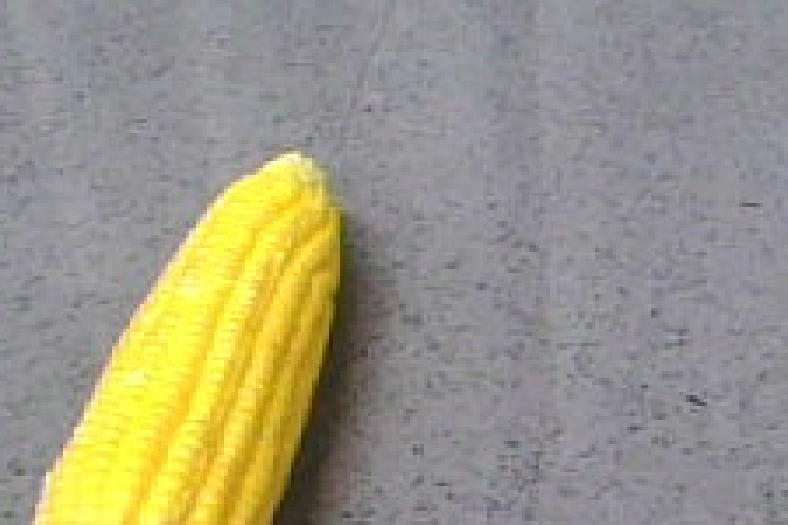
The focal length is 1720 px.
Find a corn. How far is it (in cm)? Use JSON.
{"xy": [155, 502], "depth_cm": 36.2}
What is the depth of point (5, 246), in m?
0.53
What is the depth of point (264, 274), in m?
0.43
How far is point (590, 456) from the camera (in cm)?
43.4
